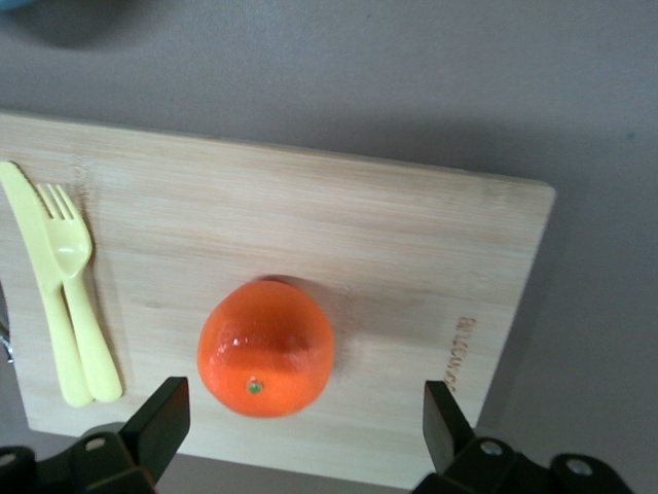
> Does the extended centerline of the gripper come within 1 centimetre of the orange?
No.
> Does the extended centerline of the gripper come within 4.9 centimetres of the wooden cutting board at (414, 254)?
No.
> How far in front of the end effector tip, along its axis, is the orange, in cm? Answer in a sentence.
In the gripper's forward direction, the gap from the tips to the orange measures 3.5 centimetres.
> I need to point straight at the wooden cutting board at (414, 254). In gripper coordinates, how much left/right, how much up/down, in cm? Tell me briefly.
Go 5.8 centimetres to the right and 5.4 centimetres up.
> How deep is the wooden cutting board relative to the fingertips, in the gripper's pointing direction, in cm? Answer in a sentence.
Depth-wise, along the approach, the wooden cutting board lies in front of the fingers by 7.0 centimetres.
